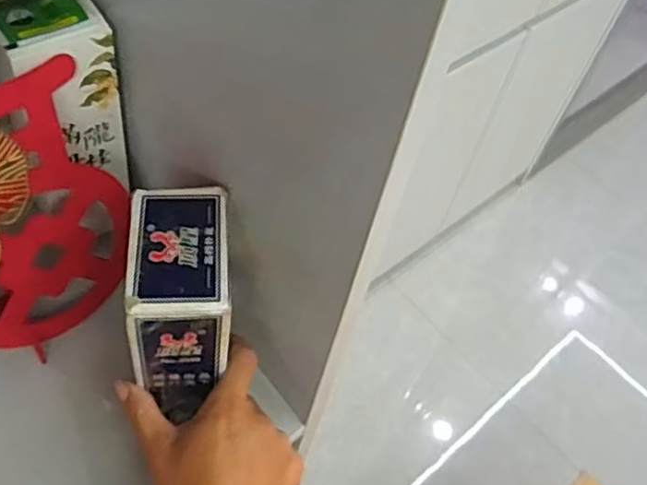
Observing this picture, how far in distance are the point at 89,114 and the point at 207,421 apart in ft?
0.80

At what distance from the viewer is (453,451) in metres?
1.69

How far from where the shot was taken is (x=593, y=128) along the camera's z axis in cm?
218.1

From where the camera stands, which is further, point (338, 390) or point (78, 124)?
point (338, 390)

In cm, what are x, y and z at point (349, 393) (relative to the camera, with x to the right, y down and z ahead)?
(5.4, 34.5, 165.1)

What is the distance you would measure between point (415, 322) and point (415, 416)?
0.807 feet

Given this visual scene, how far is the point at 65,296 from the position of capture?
543 mm

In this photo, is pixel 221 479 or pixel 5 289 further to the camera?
pixel 5 289

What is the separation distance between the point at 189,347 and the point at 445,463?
4.466 feet

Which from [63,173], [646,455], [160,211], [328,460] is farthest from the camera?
[646,455]

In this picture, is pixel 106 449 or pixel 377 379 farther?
pixel 377 379

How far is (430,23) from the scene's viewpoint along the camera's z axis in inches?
9.52

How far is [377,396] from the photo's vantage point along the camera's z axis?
1.68 metres

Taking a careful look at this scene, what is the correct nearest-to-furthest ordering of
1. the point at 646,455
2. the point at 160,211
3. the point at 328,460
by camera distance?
the point at 160,211 < the point at 328,460 < the point at 646,455

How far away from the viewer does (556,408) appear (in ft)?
6.22

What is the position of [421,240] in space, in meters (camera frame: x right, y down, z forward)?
(0.248, -0.013, 1.784)

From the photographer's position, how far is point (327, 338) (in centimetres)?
44.3

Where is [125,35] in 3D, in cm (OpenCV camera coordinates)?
(-14.4, -15.0, 46.2)

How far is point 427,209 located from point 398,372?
41.4 cm

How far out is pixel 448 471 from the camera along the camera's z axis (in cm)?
164.6

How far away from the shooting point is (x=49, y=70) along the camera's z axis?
439mm

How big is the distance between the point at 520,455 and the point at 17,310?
1368 mm

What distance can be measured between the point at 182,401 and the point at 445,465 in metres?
1.25
